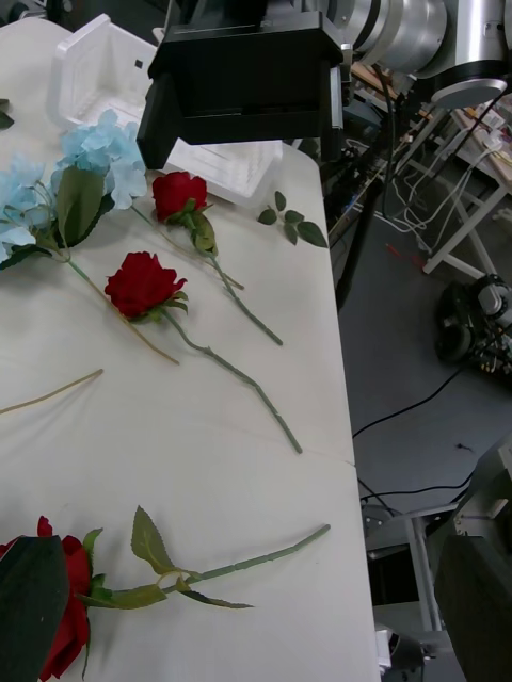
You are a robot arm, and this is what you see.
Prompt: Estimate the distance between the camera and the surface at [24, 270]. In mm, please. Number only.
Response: 470

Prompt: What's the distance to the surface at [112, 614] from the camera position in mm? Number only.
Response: 309

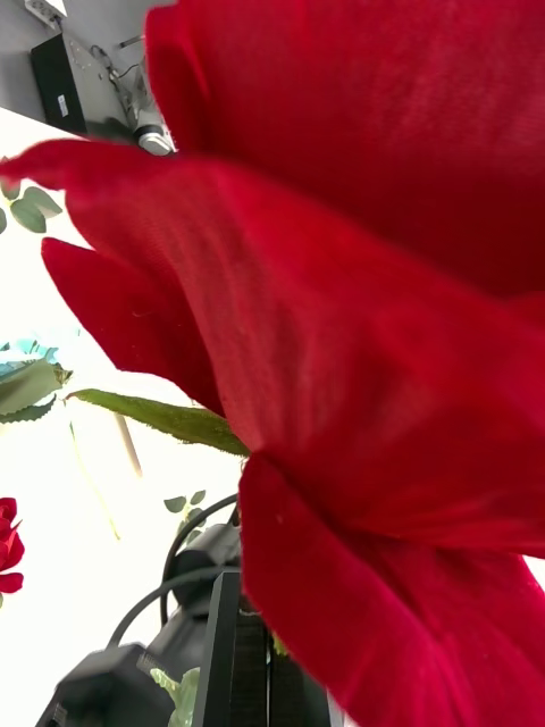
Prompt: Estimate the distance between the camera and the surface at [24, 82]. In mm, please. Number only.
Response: 1740

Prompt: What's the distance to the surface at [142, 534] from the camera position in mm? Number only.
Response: 612

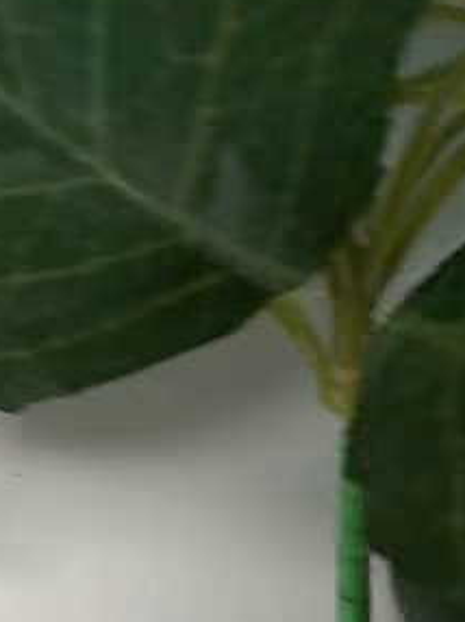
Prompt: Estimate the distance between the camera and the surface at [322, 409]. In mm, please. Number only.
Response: 121

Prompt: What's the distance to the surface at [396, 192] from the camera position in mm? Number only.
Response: 115

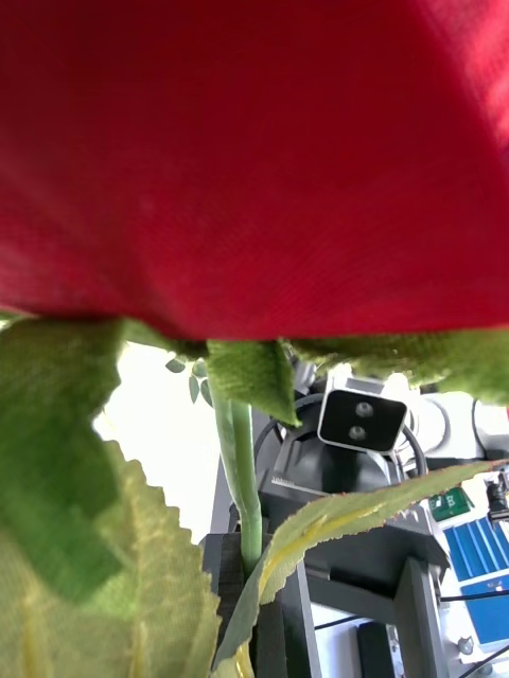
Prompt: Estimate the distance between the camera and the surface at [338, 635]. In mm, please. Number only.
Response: 2182

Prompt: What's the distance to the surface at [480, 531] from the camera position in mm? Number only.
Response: 4107

